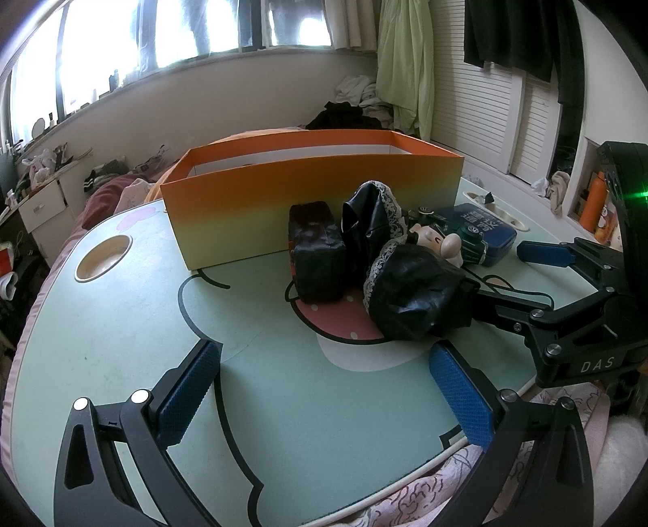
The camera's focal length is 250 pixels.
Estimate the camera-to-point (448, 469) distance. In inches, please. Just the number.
2.7

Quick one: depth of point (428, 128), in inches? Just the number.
39.1

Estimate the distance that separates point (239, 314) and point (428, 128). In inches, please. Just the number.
49.5

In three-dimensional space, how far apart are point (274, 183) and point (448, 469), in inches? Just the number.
7.0

